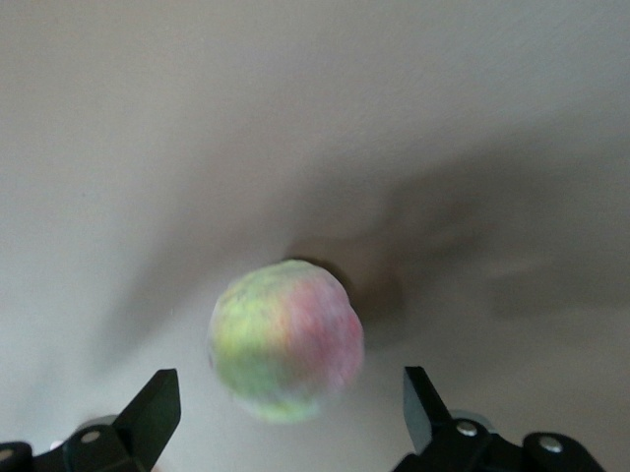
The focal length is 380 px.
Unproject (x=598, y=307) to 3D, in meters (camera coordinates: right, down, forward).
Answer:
(0.116, 0.029, 0.155)

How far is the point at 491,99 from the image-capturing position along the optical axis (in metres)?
0.145

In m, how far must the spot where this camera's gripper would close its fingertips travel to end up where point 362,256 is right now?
0.069

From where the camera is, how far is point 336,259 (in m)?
0.204

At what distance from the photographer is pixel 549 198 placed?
0.149m

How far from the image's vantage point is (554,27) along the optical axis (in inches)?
5.07

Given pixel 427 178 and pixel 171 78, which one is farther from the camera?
pixel 171 78

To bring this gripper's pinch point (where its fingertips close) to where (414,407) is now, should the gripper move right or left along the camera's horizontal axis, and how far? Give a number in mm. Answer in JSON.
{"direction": "right", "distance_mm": 45}

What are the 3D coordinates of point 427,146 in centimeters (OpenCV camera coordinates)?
(4.7, -3.9, 16.2)

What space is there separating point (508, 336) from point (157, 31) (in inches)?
9.26

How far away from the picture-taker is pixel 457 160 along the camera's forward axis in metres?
0.159

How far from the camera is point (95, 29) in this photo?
0.718 ft

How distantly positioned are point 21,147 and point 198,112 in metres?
0.188

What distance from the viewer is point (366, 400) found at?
0.232 meters

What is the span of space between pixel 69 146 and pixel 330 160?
204 millimetres

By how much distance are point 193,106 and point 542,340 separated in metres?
0.211

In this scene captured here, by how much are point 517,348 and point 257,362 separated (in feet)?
0.395

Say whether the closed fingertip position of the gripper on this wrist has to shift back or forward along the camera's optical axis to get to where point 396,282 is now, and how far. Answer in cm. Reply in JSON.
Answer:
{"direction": "forward", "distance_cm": 2.9}

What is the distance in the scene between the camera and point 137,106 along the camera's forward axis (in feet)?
0.745

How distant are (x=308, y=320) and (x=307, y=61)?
0.115 metres

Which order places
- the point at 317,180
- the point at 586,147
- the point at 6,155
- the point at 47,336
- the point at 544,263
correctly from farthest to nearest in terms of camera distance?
the point at 47,336, the point at 6,155, the point at 317,180, the point at 544,263, the point at 586,147

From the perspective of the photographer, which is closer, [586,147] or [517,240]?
[586,147]

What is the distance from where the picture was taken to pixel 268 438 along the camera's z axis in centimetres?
29.6

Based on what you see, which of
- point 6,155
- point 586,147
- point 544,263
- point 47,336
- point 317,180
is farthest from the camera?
point 47,336

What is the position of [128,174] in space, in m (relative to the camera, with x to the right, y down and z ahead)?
(-0.126, -0.042, 0.252)

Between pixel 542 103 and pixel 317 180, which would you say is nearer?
pixel 542 103

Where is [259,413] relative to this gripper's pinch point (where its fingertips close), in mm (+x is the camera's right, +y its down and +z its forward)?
(-14, 16, -1)
